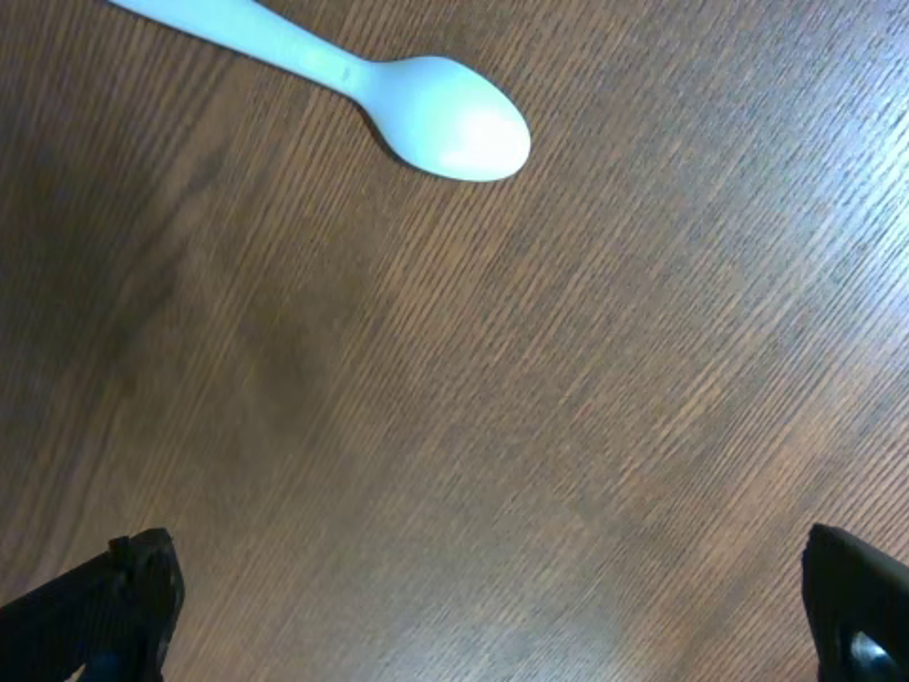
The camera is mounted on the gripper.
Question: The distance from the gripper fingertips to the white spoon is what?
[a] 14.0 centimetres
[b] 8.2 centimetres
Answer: [a]

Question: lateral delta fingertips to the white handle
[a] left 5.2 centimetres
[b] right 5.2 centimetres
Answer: [a]

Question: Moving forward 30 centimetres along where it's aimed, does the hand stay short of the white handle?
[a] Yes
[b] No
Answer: [b]

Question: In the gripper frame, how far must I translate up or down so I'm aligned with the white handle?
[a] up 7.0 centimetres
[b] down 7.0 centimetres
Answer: [a]

